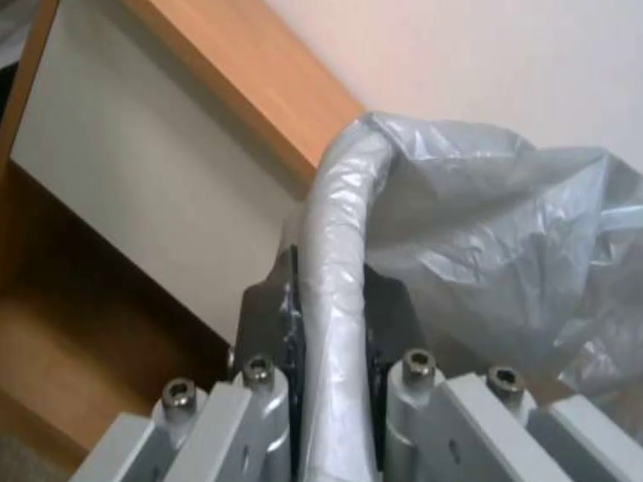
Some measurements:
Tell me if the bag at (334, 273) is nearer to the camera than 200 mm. yes
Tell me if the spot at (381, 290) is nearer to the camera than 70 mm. no
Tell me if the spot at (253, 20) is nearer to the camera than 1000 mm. yes
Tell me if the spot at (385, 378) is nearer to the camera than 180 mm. yes
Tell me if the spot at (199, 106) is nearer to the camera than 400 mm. yes
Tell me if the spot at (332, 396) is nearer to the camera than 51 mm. no
